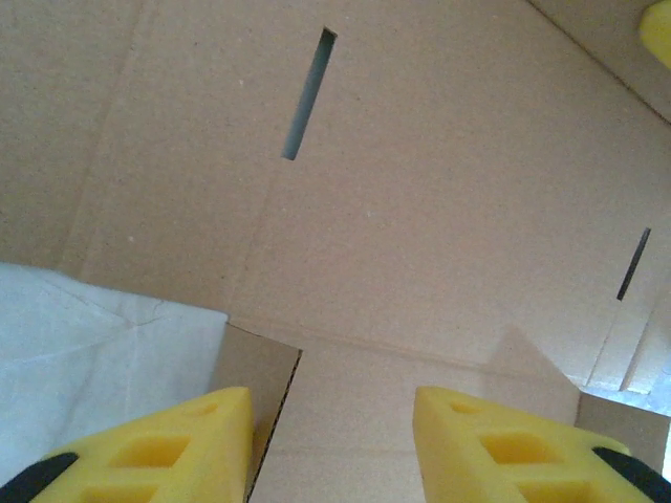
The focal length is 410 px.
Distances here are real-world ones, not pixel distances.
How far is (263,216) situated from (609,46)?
0.165 metres

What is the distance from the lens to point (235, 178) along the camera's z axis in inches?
4.82

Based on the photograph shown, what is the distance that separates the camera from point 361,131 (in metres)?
0.143

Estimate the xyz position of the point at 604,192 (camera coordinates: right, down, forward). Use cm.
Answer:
(15.0, -3.3, 22.2)

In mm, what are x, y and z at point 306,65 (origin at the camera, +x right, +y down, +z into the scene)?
(-7, -60, 131)

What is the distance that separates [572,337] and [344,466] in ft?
0.479

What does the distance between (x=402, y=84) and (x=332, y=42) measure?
0.031 metres

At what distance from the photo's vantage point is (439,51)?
0.512 feet

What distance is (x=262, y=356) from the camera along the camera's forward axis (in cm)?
11.4

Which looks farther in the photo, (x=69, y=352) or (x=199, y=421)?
(x=69, y=352)

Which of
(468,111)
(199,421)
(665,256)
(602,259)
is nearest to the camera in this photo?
(199,421)

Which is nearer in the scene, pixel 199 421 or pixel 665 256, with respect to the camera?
pixel 199 421

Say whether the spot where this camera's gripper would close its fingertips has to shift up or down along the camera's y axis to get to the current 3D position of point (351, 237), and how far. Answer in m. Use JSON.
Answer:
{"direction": "up", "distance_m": 0.041}

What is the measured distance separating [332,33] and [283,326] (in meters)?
0.097

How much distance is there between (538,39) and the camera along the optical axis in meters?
0.175

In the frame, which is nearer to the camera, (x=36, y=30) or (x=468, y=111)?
(x=36, y=30)

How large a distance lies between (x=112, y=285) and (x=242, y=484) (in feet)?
0.200

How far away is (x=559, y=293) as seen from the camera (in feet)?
0.685

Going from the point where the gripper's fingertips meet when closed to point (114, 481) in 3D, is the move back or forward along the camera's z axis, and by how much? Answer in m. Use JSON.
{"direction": "back", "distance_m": 0.036}

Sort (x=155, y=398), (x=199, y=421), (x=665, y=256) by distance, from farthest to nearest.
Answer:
1. (x=665, y=256)
2. (x=155, y=398)
3. (x=199, y=421)

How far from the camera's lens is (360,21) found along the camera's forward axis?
13.9 centimetres

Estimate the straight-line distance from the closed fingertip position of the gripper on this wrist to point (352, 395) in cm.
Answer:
6.0

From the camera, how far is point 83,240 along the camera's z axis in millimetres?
104

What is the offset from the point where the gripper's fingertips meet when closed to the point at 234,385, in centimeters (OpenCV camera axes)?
(-2.8, 0.2, 2.3)

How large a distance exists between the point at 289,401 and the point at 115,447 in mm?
78

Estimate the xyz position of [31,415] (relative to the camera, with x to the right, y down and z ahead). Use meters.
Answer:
(-0.075, 0.041, 0.102)

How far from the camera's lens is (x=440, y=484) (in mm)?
74
